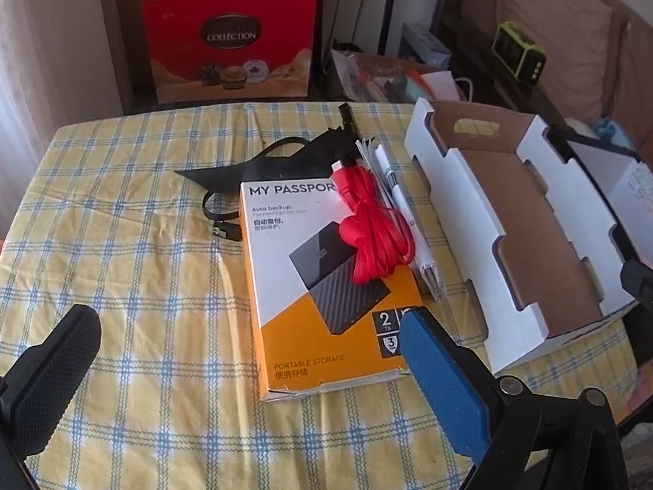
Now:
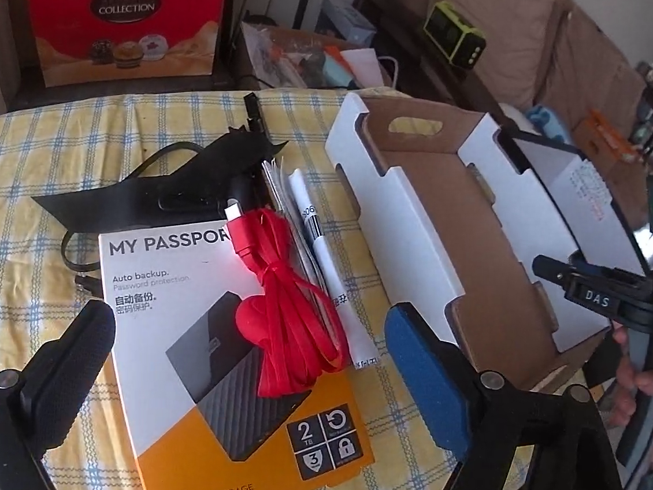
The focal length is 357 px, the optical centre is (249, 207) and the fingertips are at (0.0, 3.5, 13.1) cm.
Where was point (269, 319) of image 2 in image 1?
[363, 228]
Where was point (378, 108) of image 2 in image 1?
[442, 110]
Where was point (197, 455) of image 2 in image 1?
[306, 327]
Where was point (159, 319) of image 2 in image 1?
[285, 235]
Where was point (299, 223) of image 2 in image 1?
[382, 178]
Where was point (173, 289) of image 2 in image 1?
[294, 217]
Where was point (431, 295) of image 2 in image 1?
[483, 241]
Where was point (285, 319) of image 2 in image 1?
[374, 227]
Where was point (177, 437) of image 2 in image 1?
[293, 313]
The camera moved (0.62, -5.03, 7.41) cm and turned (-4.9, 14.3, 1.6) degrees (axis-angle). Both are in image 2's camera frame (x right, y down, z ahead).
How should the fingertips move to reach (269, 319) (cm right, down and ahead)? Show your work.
Match in image 1: (363, 228)
Lens distortion: small
Corrected for the turn = (363, 228) rotated by (4.9, -14.3, -1.6) degrees = (270, 195)
Shift in y = 195 − 319 = -124 px
Pixels from centre = 195 − 207 = -12 px
Depth = (focal length × move down − pixels from centre × move ahead) / shift = (357 × (-5.03) − (-12) × 7.41) / (-124) = (-1795.71 − (-88.92)) / (-124) = -1706.79 / (-124) = 13.8 cm
Right of the camera ≈ 0.8 cm
Down from the camera ≈ 4.5 cm
From the fingertips = (right, down, depth) − fingertips = (0.8, 4.5, 13.8) − (0.0, 3.5, 13.1) = (0.8, 1.0, 0.7) cm
Is that point where the fingertips would close? maybe
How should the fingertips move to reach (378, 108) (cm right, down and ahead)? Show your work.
Match in image 1: (442, 110)
Lens distortion: too large to triangulate
Depth by eye ≈ 27.4 cm
Right of the camera ≈ 10.7 cm
Down from the camera ≈ -8.1 cm
From the fingertips = (right, down, depth) − fingertips = (10.7, -8.1, 27.4) − (0.0, 3.5, 13.1) = (10.7, -11.6, 14.3) cm
Is that point where the fingertips would close? no
